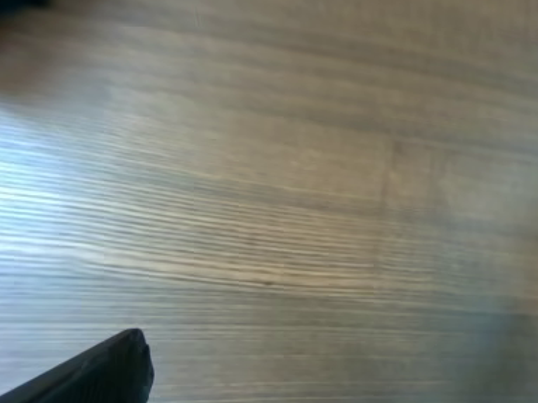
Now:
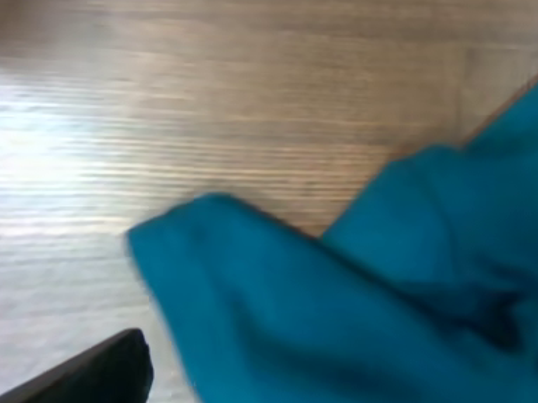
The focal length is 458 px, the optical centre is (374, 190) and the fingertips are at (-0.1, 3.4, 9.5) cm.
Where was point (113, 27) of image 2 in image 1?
[112, 93]
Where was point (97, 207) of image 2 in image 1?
[70, 233]
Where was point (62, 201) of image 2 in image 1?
[41, 225]
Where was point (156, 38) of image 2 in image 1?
[145, 105]
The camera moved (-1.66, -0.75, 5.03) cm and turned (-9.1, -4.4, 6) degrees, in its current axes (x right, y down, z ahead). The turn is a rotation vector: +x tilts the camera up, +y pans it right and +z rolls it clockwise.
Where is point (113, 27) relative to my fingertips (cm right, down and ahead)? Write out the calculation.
Match in image 1: (112, 93)
Lens distortion: small
Without the rotation = (112, 93) rotated by (9.1, 4.4, -6) degrees = (135, 46)
Shift in x = 135 − 113 = 22 px
Pixels from centre = 135 − 374 = -239 px
Depth = (focal length × move right − pixels from centre × move ahead) / shift = (458 × (-1.66) − (-239) × 5.03) / 22 = (-760.28 − (-1202.17)) / 22 = 441.89 / 22 = 20.1 cm
Right of the camera ≈ -11.7 cm
Down from the camera ≈ -7.2 cm
From the fingertips = (right, down, depth) − fingertips = (-11.7, -7.2, 20.1) − (-0.1, 3.4, 9.5) = (-11.6, -10.6, 10.6) cm
Is that point where the fingertips would close? no
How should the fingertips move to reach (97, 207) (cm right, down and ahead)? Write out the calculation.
Match in image 1: (70, 233)
Lens distortion: small
Without the rotation = (70, 233) rotated by (9.1, 4.4, -6) degrees = (122, 188)
Shift in x = 122 − 97 = 25 px
Pixels from centre = 122 − 374 = -252 px
Depth = (focal length × move right − pixels from centre × move ahead) / shift = (458 × (-1.66) − (-252) × 5.03) / 25 = (-760.28 − (-1267.56)) / 25 = 507.28 / 25 = 20.3 cm
Right of the camera ≈ -12.4 cm
Down from the camera ≈ 0.7 cm
From the fingertips = (right, down, depth) − fingertips = (-12.4, 0.7, 20.3) − (-0.1, 3.4, 9.5) = (-12.3, -2.7, 10.8) cm
Is that point where the fingertips would close? no
